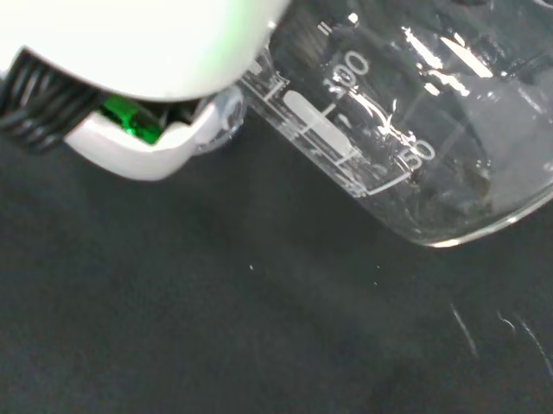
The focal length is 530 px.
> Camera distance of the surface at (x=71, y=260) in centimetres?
It's roughly 23.8 cm from the lens.
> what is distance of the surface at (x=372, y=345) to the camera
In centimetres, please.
Roughly 23.8 cm.
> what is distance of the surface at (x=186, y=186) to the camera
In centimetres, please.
Estimated at 25.0 cm.
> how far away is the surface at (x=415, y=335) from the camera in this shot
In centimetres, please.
The depth is 24.1 cm.
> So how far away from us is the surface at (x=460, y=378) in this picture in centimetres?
Maybe 23.7 cm.
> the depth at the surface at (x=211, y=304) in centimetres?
That's 23.8 cm.
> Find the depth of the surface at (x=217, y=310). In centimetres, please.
I'd estimate 23.7 cm.
